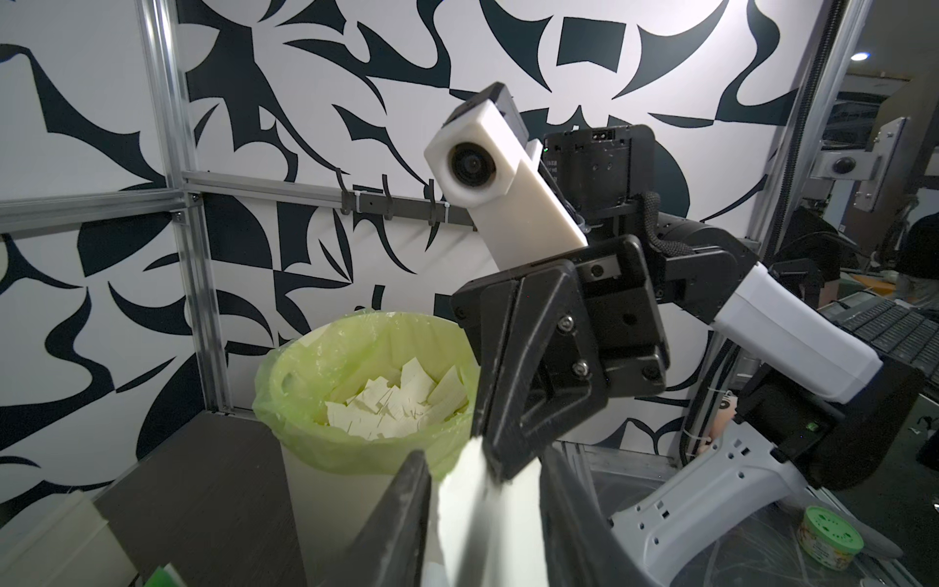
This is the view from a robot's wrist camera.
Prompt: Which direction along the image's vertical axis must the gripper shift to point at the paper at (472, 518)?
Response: down

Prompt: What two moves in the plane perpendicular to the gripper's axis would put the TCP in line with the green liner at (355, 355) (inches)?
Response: 7.2 left, 8.7 down

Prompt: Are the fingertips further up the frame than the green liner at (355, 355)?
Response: no

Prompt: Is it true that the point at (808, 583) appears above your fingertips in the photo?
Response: no

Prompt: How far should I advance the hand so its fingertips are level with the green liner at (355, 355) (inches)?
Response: 12.9

